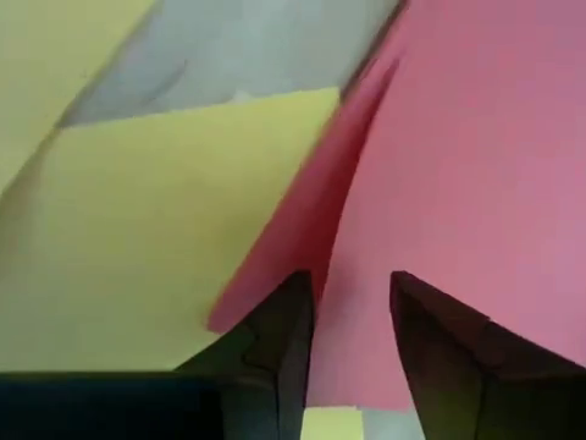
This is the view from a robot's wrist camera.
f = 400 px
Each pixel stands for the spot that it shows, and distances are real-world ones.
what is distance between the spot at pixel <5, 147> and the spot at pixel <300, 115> Around 6.1 centimetres, point to point.
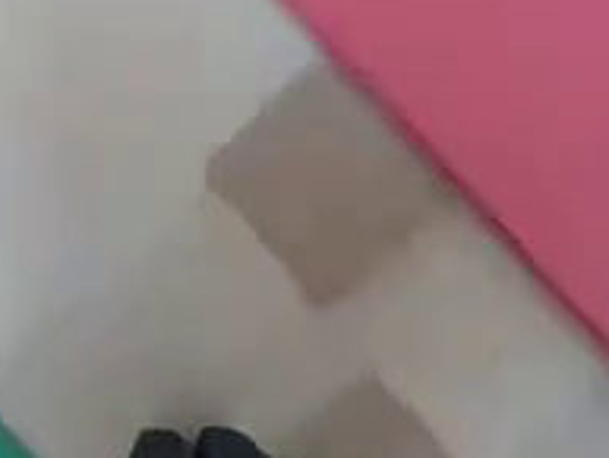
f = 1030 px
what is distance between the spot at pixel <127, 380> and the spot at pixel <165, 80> Around 3.1 centimetres, point to point.
